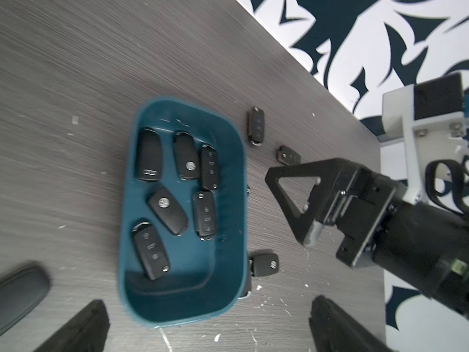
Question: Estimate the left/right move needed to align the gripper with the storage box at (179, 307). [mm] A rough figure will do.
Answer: 32 millimeters left

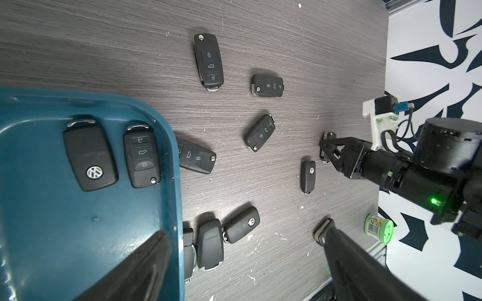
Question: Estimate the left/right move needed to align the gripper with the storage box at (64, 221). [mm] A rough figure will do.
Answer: 186 millimeters left

